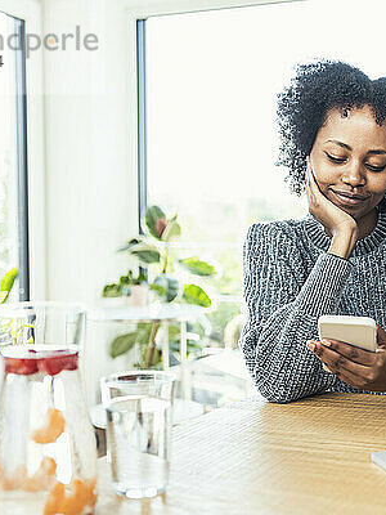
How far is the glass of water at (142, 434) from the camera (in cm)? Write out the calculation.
Endpoints: (137, 371), (137, 498)
Physical size: about 13.8 cm
Apparent size = 498 - 371 = 127 px
Focal length: about 780 px
Distance = focal length * physical size / apparent size = 780 * 13.8 / 127 = 84.8 cm
